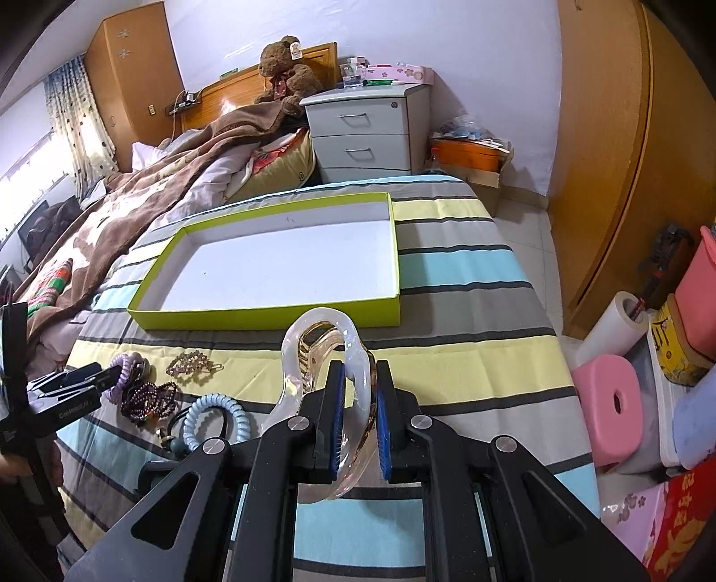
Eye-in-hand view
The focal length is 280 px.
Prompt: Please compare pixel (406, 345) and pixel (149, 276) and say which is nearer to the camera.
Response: pixel (406, 345)

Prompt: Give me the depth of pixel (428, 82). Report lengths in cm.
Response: 88.5 cm

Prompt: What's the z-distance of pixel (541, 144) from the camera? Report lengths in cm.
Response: 92.1 cm

